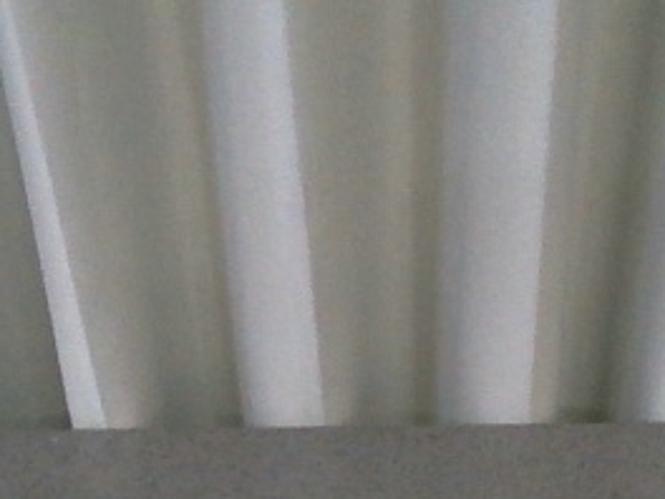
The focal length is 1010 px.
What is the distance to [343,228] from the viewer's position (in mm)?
622

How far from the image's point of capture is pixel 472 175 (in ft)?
1.993

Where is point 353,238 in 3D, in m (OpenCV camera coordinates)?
(0.014, -0.006, 0.634)

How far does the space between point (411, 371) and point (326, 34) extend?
252 millimetres

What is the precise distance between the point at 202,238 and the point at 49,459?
17.3 centimetres

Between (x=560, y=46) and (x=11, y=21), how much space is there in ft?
0.943

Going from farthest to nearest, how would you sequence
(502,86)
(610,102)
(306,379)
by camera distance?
1. (306,379)
2. (610,102)
3. (502,86)

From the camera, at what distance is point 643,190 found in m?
0.628

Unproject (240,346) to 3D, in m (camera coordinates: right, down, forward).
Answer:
(-0.061, 0.066, 0.672)

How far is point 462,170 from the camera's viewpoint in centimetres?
61.2

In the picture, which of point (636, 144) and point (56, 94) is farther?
point (636, 144)

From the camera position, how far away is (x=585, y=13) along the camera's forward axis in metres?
0.543

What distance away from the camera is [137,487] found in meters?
0.604

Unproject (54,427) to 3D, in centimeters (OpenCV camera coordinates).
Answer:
(-20.1, 12.9, 72.7)

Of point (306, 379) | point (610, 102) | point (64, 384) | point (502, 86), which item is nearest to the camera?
point (502, 86)

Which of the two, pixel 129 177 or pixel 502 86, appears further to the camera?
pixel 129 177

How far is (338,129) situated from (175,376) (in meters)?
0.220

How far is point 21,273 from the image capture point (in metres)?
0.681

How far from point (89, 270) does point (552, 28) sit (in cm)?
30.5

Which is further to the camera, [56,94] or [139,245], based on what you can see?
[139,245]

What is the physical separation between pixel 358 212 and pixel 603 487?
22.4 cm

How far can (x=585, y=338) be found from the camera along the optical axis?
0.673m

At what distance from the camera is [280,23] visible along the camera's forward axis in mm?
544
